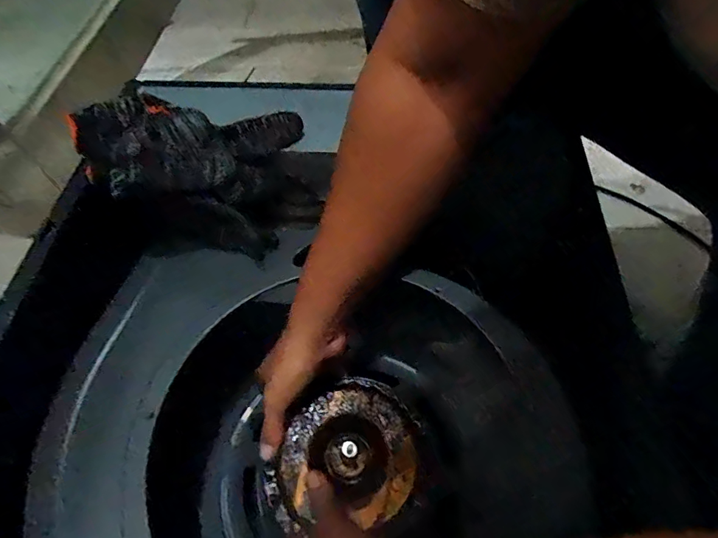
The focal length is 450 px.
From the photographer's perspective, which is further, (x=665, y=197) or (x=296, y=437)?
(x=665, y=197)

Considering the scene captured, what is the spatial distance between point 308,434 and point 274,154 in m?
0.23

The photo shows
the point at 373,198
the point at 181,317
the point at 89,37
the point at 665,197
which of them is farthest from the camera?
the point at 89,37

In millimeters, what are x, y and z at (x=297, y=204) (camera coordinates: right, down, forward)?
(-53, -55, 379)

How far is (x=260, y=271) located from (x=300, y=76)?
915 mm

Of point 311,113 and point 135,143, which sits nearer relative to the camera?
point 135,143

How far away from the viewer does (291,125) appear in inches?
13.80

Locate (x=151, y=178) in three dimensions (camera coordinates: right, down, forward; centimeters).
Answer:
(-15.0, -6.5, 32.2)

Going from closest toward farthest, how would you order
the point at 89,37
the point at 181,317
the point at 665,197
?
the point at 181,317
the point at 665,197
the point at 89,37

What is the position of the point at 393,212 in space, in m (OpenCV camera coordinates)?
(0.024, -0.039, 0.310)

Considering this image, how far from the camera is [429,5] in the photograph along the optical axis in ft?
0.77

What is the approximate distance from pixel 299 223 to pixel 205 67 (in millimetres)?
844

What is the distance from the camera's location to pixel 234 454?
1.506 feet

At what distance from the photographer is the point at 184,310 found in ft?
1.21

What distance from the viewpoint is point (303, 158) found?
360 mm

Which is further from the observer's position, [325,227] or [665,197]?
[665,197]

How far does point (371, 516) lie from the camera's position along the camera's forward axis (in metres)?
0.35

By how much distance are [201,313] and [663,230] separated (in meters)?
0.68

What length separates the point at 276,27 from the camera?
4.663 ft

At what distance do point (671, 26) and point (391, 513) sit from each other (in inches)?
14.18

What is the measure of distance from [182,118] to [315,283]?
0.16 metres

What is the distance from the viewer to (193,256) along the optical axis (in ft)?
1.31

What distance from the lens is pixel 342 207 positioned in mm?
313
